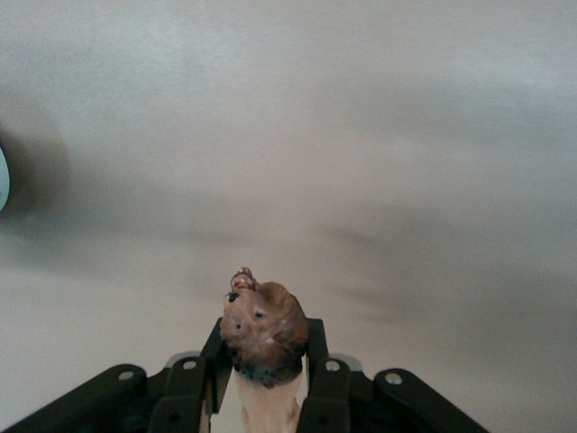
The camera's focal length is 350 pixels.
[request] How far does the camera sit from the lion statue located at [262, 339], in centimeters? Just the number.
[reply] 12.1
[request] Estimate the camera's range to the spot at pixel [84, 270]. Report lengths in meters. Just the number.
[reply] 0.314
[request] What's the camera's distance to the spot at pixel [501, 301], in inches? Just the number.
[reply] 11.2
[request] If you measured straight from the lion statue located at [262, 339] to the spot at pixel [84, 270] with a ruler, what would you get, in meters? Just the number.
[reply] 0.262
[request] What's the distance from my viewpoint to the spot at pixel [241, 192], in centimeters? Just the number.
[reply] 27.2
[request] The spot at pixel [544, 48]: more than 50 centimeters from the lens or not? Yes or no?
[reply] no
